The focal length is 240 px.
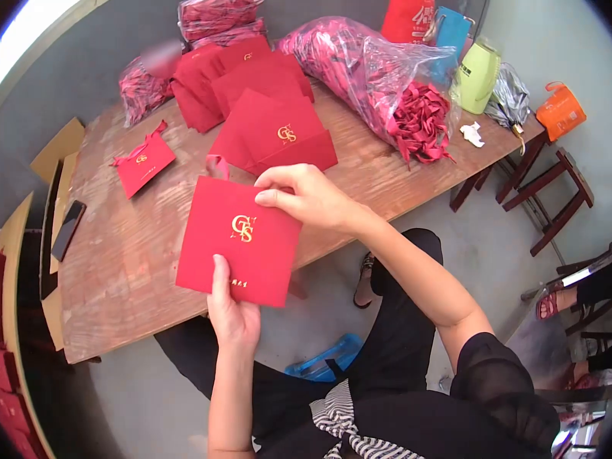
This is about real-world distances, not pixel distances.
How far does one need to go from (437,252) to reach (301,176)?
1.189 ft

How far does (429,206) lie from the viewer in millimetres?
1018

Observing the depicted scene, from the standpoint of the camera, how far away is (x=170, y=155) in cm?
43.0

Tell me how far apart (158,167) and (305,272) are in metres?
0.60

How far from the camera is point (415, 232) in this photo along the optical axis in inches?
17.93

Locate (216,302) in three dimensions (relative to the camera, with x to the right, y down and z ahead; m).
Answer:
(-0.100, 0.081, 0.242)

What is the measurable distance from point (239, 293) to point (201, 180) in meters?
0.15

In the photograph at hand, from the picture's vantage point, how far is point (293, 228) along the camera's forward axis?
0.967ft

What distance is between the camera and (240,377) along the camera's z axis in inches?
9.82

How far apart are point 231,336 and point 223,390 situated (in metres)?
0.09

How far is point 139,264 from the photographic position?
341 millimetres

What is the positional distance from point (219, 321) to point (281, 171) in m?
0.18

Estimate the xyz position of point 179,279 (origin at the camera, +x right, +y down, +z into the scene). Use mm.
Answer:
(-152, 60, 250)

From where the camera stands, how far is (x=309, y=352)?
761 mm

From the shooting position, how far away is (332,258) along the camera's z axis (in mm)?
838

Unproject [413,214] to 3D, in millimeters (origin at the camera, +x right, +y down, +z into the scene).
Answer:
(497, -69, 1017)

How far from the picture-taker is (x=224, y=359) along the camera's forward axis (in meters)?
0.24

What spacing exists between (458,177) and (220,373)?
22.12 inches
